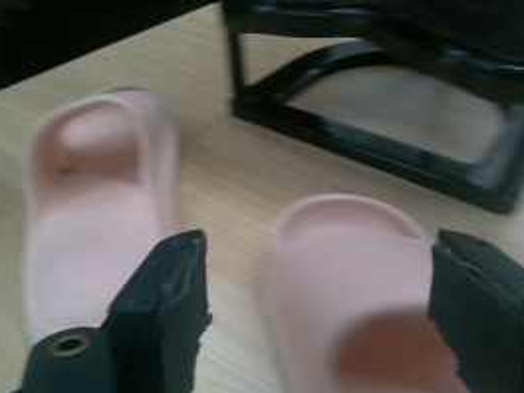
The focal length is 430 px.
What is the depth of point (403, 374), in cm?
21.8
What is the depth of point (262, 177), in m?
0.345
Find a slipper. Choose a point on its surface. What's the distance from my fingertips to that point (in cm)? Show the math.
Where the fingertips would meet: at (317, 261), depth ≈ 11.2 cm
Slipper: at (104, 151), depth ≈ 34.4 cm
Forward = object depth − fingertip depth = 34.4 − 11.2 = 23.2 cm
Right of the fingertips ≈ -15.2 cm
Down from the fingertips ≈ -7.4 cm
Total distance = √(forward² + right² + down²) = √(23.2² + (-15.2)² + (-7.4)²) = 28.7 cm
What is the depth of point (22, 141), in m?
0.398
